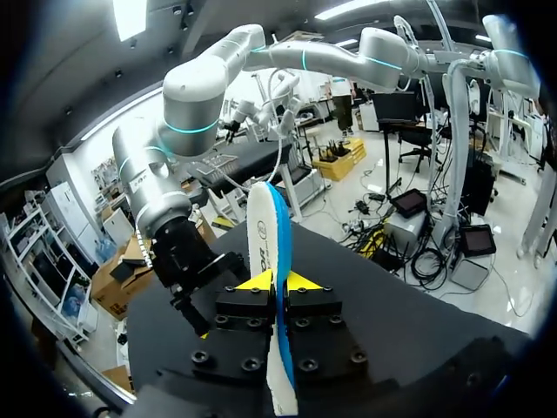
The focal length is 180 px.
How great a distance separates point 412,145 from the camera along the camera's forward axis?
238.1cm

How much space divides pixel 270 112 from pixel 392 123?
0.98 meters

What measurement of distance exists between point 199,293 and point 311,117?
2406 millimetres

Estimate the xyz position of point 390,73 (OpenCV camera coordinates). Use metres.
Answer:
(0.273, -0.325, 0.309)

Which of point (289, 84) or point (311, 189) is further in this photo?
point (311, 189)

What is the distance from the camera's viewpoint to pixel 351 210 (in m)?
1.70

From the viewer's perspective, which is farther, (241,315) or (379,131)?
(379,131)

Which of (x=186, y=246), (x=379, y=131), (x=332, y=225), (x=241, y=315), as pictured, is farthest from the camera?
(x=379, y=131)

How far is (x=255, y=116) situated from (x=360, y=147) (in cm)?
190.2

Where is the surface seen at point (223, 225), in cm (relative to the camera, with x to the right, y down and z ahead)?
(-67.0, 24.3, 208.4)

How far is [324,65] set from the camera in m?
0.36

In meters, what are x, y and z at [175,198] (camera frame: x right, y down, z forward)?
(-0.145, -0.009, 0.226)

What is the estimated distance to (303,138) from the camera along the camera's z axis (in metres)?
2.43

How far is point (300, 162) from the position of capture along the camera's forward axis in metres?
2.05

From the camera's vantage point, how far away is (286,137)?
1.83 metres

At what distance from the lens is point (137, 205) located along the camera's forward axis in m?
0.20

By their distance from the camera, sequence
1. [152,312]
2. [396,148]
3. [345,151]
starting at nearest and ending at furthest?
[152,312] < [345,151] < [396,148]

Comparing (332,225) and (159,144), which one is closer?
(159,144)

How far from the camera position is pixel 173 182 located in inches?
9.50

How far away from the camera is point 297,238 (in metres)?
0.50

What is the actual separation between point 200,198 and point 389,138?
342.3 centimetres

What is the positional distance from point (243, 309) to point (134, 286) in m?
1.38

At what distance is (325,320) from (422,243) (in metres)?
1.27
